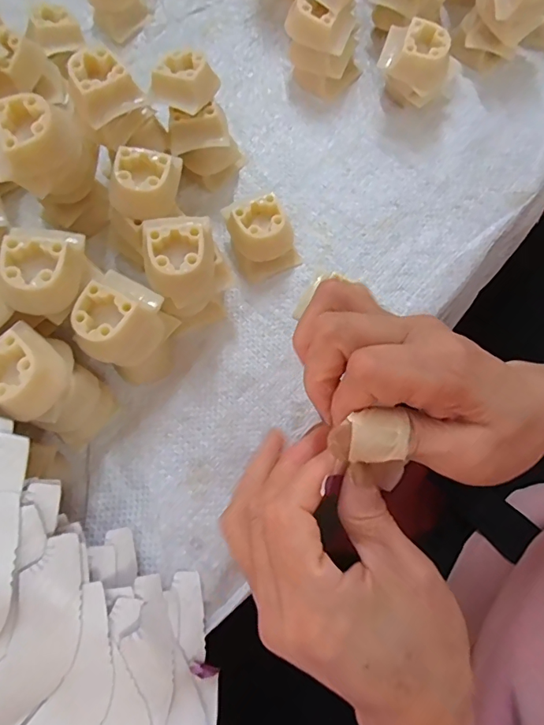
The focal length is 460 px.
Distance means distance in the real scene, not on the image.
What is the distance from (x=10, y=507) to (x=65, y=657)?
0.083m

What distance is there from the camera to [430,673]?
159 millimetres

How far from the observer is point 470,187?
1.044 feet

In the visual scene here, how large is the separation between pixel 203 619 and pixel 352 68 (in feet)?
1.281

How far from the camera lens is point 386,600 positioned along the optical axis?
0.166 meters

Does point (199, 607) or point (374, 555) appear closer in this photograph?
point (374, 555)

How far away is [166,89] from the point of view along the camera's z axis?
0.281 metres

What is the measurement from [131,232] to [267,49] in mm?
208

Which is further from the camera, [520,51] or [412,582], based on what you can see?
[520,51]

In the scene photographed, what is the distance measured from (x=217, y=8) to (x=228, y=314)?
10.52 inches

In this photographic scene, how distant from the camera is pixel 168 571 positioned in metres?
0.257

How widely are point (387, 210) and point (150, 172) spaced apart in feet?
0.525

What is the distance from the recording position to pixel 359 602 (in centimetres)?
15.9

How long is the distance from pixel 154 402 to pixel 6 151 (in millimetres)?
155

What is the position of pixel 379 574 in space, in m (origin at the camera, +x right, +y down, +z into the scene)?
(0.041, 0.081, 0.175)

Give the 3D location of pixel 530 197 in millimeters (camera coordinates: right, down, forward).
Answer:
(179, -115, 318)

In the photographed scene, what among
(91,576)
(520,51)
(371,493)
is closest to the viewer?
(371,493)

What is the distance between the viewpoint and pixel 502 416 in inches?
6.78

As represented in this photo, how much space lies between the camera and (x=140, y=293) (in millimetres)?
247

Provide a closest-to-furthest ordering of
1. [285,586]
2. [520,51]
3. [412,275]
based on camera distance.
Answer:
[285,586] < [412,275] < [520,51]

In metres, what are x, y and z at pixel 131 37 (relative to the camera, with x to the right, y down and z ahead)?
(-0.113, -0.261, 0.368)

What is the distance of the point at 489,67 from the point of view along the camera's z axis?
13.53 inches

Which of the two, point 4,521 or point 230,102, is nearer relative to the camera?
point 4,521
